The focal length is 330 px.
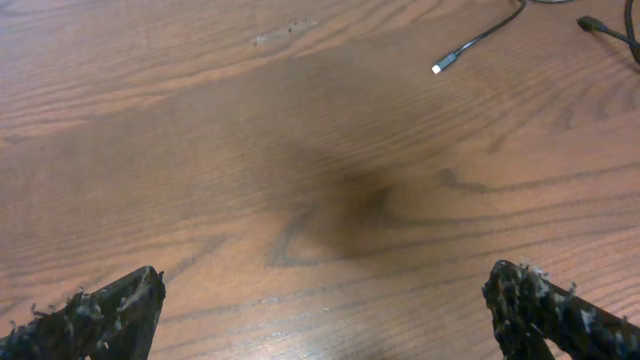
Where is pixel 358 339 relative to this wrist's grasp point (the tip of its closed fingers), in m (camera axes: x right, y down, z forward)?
(0.033, 0.094, 0.163)

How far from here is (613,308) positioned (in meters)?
0.248

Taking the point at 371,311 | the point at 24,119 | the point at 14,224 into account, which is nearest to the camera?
the point at 371,311

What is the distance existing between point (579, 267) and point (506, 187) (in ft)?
0.271

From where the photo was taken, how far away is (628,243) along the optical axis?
26.4cm

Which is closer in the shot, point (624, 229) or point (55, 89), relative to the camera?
point (624, 229)

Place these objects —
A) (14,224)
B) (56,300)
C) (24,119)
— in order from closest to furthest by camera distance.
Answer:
(56,300) → (14,224) → (24,119)

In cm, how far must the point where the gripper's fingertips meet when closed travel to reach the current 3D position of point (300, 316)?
19.2

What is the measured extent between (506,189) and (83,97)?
470 millimetres

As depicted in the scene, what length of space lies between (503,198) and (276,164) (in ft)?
0.695

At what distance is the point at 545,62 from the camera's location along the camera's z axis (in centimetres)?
33.5

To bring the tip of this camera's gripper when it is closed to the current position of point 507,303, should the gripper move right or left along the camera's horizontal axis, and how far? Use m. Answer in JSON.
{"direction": "right", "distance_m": 0.051}

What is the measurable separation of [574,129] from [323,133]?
0.239 metres

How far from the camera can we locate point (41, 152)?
0.359 meters

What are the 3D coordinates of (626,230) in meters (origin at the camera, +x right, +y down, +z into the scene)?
(0.257, 0.043, 0.267)

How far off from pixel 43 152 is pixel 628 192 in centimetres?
58.2

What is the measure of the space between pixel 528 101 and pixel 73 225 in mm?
471

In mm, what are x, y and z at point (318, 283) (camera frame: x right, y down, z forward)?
(1, 90, 277)

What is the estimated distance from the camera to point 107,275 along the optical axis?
0.980ft

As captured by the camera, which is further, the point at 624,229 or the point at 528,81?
the point at 528,81

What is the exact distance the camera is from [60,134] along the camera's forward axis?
366 mm

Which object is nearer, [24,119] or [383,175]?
[383,175]

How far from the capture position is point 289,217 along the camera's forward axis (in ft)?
0.990

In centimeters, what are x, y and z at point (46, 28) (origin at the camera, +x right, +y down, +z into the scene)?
(-36.6, -20.3, 43.6)

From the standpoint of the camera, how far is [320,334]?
0.263 metres

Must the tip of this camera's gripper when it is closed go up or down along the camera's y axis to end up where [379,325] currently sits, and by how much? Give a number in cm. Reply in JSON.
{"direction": "down", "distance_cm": 8.4}

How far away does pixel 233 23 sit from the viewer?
1.322ft
